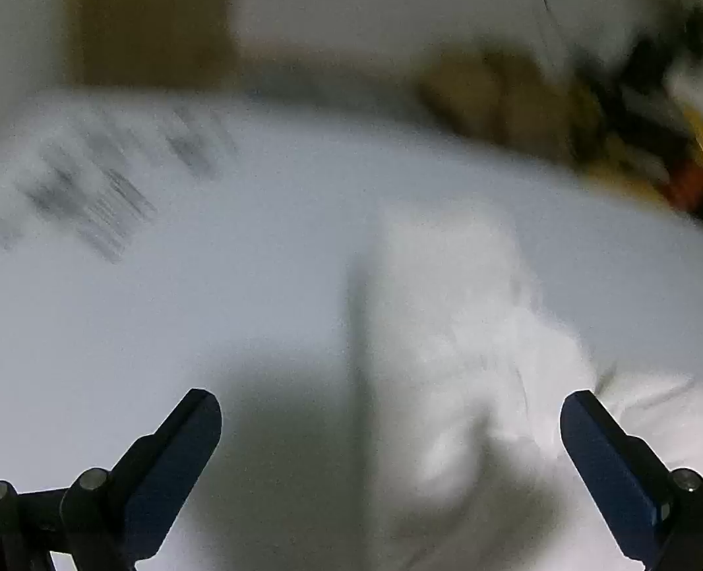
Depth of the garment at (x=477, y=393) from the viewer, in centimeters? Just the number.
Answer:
21.9
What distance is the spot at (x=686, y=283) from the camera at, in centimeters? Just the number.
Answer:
34.8
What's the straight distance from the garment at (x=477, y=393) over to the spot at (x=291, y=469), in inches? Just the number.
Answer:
4.5
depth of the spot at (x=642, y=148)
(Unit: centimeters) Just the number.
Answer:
122.6
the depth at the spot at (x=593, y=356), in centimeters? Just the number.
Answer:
26.0
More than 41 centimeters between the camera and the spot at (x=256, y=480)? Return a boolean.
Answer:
false
